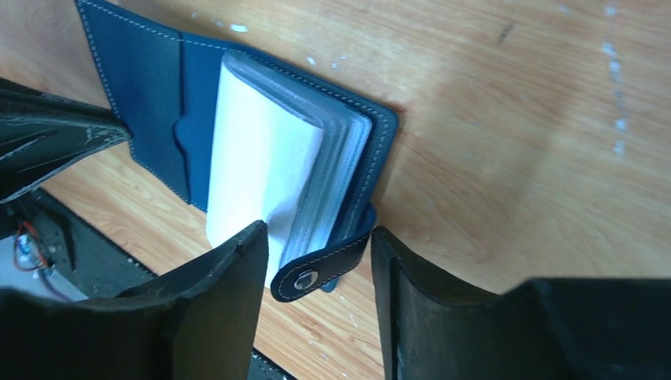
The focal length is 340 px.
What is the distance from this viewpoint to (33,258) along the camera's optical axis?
1.268 feet

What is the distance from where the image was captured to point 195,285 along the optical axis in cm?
7.9

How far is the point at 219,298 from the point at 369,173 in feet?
0.24

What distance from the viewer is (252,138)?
140mm

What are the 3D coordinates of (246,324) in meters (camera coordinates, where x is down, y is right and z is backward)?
(0.045, -0.028, -0.110)

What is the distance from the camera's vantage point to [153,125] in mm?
193

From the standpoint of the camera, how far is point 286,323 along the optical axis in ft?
0.72

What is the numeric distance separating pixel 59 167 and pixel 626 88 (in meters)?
0.26

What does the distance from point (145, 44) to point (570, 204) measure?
0.637 ft

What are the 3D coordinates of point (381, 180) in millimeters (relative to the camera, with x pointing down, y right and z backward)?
(-3, 21, -143)

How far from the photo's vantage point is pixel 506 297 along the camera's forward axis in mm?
37

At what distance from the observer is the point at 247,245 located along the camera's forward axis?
113mm

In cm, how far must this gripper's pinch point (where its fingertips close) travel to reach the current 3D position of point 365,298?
5.2

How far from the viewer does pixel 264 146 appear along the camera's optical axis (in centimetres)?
13.7

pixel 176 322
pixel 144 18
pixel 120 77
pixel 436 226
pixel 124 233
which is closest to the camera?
pixel 176 322

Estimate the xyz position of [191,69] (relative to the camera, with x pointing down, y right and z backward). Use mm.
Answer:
(-57, -67, -161)

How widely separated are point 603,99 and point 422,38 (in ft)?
0.18

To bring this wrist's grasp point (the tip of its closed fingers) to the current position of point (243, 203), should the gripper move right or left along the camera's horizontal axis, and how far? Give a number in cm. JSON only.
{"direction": "left", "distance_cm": 3.5}

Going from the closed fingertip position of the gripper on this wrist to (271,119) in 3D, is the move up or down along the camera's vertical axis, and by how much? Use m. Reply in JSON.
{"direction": "up", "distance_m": 0.044}

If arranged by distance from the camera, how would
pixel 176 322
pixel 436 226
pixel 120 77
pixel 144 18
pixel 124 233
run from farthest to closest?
pixel 124 233 > pixel 120 77 > pixel 144 18 > pixel 436 226 > pixel 176 322

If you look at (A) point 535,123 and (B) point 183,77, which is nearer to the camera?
(A) point 535,123

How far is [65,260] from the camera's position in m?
0.35

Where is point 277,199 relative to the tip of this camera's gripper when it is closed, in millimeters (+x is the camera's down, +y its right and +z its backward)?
(-13, -17, 6)

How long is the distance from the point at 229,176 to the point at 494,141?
0.11 meters

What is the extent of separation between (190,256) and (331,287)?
11.8 cm

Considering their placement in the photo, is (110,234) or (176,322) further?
(110,234)

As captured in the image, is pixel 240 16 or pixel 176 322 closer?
pixel 176 322
